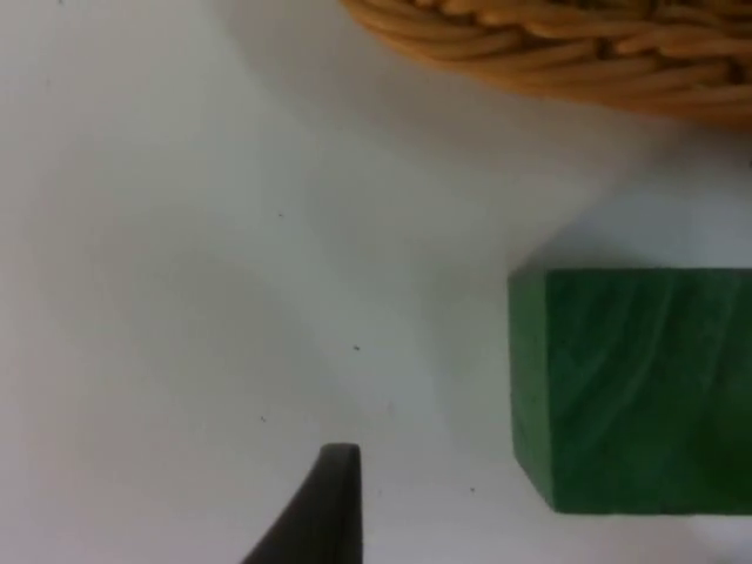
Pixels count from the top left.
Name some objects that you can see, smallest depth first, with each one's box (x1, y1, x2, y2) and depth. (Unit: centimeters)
1. brown wicker basket: [342, 0, 752, 127], 12.9 cm
2. green wooden block: [509, 269, 752, 515], 14.4 cm

